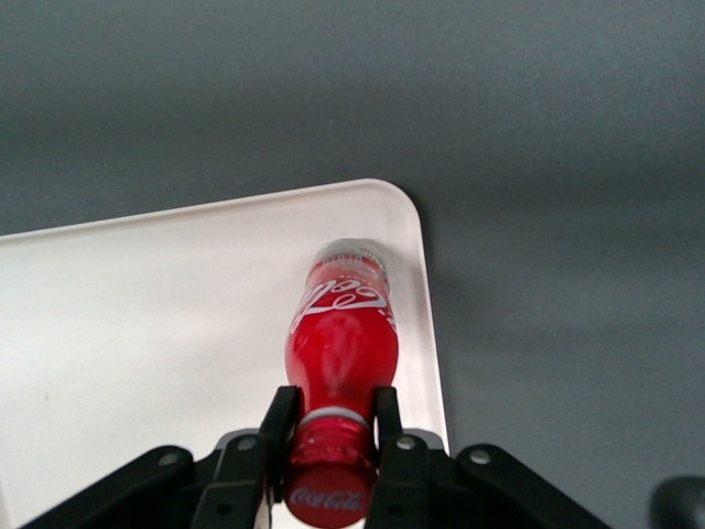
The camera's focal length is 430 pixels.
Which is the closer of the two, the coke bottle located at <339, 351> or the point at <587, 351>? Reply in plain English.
Out of the coke bottle located at <339, 351> and the point at <587, 351>, closest to the camera is the coke bottle located at <339, 351>.

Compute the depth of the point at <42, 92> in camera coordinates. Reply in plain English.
In camera coordinates, the point at <42, 92> has a depth of 29.6 cm.

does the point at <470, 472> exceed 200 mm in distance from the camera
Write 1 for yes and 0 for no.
0

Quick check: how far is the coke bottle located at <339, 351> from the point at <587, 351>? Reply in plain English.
The 3D distance between the coke bottle located at <339, 351> and the point at <587, 351> comes to 21.9 cm.

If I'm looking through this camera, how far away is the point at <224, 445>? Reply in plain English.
From the viewpoint of this photo, the point at <224, 445> is 11.1 cm away.

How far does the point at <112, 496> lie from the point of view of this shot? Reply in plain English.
The z-distance from the camera to the point at <112, 496> is 8.9 cm.

